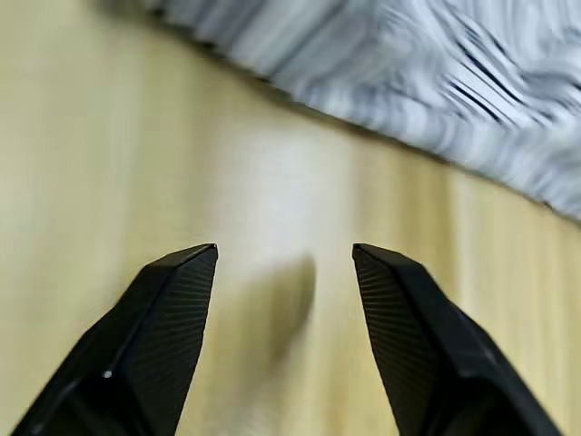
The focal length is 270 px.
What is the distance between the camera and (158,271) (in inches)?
2.70

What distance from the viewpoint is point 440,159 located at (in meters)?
0.168

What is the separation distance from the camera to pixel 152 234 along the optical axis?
10.6cm

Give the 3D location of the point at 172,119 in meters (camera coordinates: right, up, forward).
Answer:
(-0.048, 0.047, 0.113)

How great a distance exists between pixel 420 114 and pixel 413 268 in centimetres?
11.0

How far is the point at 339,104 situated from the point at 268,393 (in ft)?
0.441

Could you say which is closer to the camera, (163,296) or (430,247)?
(163,296)

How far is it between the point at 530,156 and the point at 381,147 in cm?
10.2

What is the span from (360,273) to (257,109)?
86 mm

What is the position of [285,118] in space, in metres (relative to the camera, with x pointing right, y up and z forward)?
(-0.002, 0.054, 0.130)

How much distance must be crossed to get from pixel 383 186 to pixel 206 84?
99 millimetres

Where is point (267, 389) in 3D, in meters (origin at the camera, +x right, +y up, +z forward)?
(-0.009, -0.063, 0.113)

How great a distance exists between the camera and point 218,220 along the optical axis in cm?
11.5

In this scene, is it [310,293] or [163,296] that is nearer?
[163,296]

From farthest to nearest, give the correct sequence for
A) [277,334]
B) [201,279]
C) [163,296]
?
[277,334] → [201,279] → [163,296]

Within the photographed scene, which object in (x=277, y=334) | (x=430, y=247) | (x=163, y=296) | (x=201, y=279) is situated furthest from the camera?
(x=430, y=247)

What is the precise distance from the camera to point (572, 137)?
0.168 metres

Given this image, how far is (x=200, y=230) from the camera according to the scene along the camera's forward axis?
0.368 feet

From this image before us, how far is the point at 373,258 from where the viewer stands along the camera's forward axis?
80 mm

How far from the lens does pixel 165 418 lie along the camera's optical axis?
6.5cm

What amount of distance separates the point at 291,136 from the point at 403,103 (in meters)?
0.062

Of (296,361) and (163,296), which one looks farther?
(296,361)

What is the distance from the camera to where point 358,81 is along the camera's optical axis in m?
0.130
